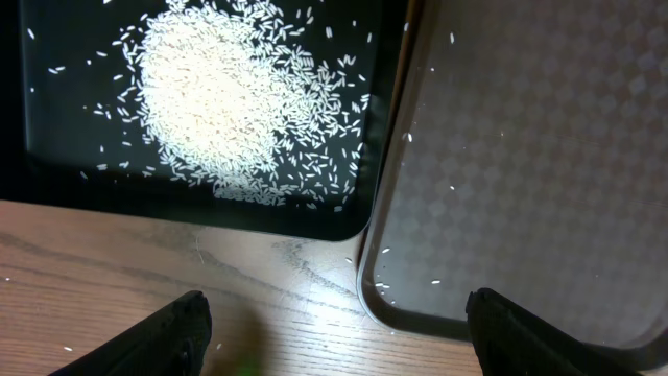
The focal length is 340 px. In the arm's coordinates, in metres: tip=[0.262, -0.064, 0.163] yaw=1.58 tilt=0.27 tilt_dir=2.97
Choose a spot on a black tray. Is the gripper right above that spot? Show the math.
Black tray: at (49, 125)
Where the gripper would land: (324, 191)
Offset right in the image ~ -0.204 m
Offset up in the image ~ 0.049 m
Image right, in the arm's axes = (cos(yaw), sin(yaw)) = (cos(1.58), sin(1.58)) = (-0.009, 1.000)
Image up, in the arm's axes = (-sin(yaw), cos(yaw)) = (-1.000, -0.009)
Move = offset right * image right + offset up * image up = -0.204 * (-0.009, 1.000) + 0.049 * (-1.000, -0.009) = (-0.047, -0.204) m
New position = tip + move = (0.262, -0.064) + (-0.047, -0.204) = (0.215, -0.268) m
Distance to move = sqrt((-0.047)**2 + (-0.204)**2) = 0.209 m
Lined up (within 0.02 m)? 0.209 >= 0.02, so no
